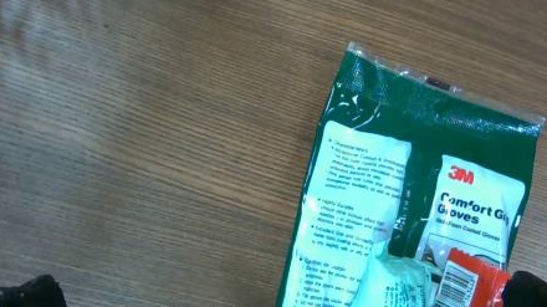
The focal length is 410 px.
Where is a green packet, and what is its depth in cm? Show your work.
Position in the image: (420, 174)
Edges: (299, 207), (509, 256)
Span in the image = √((509 − 299)² + (256 − 207)²) = 216 px
Actual span ≈ 12.8 cm
Distance from the camera = focal length × actual span / span in the image = 410 × 12.8 / 216 = 24.3 cm
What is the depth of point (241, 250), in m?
0.226
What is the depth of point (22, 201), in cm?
21.1
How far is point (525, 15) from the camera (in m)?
0.270
